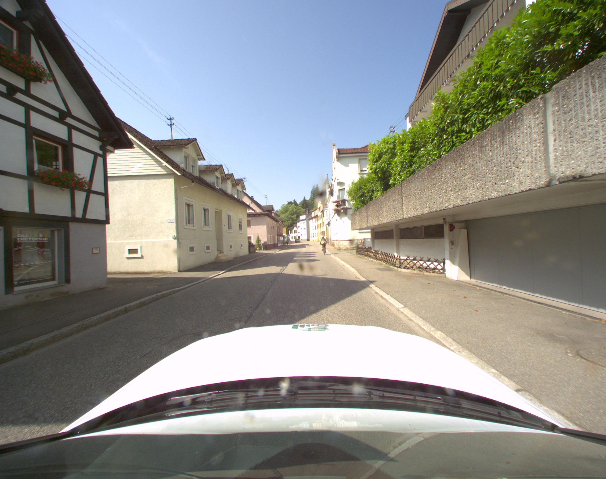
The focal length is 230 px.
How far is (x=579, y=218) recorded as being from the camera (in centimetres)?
466

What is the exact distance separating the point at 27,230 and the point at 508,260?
13342mm

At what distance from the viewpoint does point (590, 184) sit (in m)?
3.55

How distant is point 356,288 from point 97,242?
29.8 feet

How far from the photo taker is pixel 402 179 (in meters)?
8.66

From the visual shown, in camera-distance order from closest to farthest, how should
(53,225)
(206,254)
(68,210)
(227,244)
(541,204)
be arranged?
(541,204)
(53,225)
(68,210)
(206,254)
(227,244)

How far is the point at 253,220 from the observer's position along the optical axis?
1414 inches

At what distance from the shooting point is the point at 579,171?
2865mm

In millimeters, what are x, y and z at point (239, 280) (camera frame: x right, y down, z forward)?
(-2748, 1708, 9204)

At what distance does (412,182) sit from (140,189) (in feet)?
43.6

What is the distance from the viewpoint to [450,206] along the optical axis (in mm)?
5481

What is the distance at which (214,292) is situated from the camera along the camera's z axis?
7.41 metres

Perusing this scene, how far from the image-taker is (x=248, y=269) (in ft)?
43.3

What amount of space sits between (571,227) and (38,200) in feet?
43.3

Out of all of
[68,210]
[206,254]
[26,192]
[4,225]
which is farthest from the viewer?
[206,254]

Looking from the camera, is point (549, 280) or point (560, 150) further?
point (549, 280)

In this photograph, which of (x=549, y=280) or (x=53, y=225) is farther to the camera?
(x=53, y=225)

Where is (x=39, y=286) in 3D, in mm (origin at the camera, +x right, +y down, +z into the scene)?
(-7599, 1364, 6434)

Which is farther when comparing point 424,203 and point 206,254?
point 206,254

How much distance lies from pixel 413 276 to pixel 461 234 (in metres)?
2.18

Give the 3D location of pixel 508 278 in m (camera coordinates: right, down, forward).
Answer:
(5.67, 1.12, 6.38)

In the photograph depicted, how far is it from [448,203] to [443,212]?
5.84ft

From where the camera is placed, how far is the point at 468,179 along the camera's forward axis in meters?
4.84
